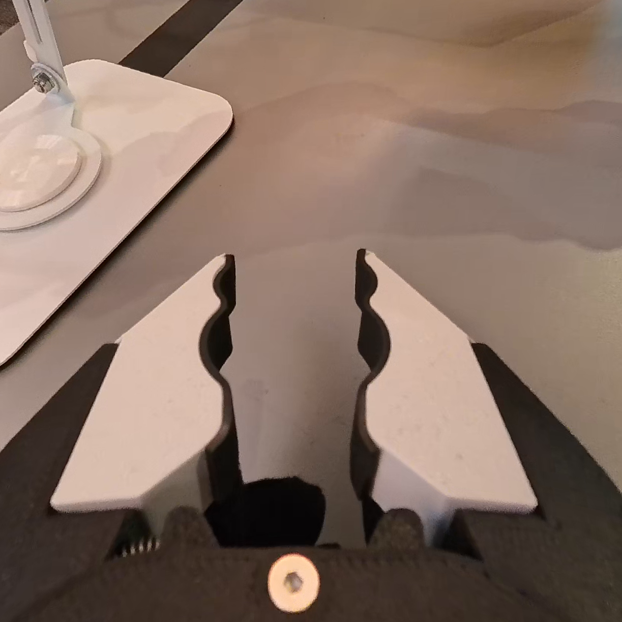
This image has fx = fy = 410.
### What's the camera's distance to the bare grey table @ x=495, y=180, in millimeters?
223 millimeters

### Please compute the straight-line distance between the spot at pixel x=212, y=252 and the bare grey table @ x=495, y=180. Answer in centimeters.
15.7 centimeters

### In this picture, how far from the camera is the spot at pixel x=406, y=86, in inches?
10.5 inches

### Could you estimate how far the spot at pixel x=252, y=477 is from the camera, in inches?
6.4 inches

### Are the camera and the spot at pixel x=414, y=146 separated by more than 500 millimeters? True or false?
false

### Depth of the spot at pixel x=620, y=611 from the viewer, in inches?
2.1 inches

